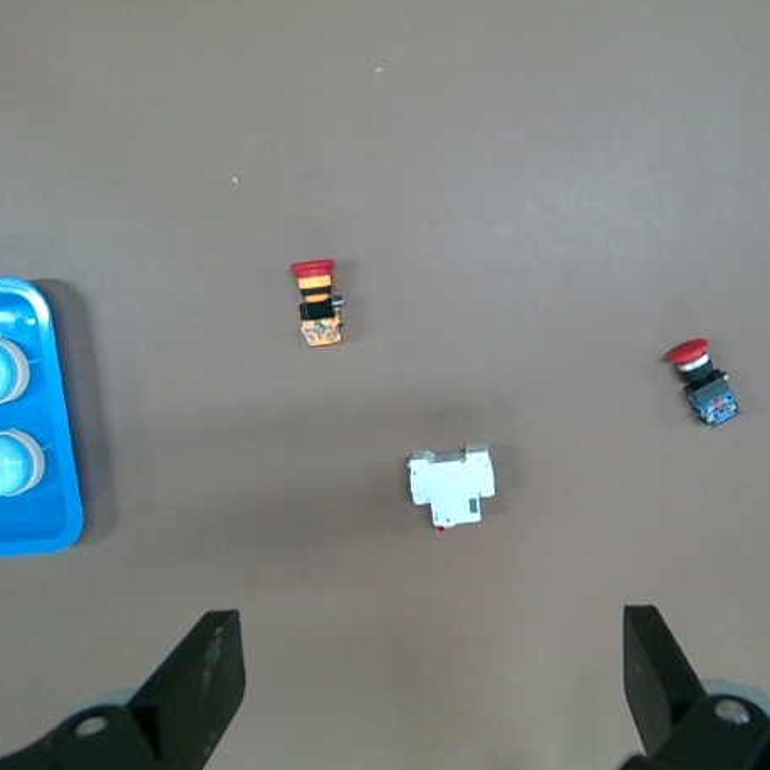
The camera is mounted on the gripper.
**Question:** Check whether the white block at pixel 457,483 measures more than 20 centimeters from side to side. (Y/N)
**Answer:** N

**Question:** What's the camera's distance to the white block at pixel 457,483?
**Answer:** roughly 0.60 meters

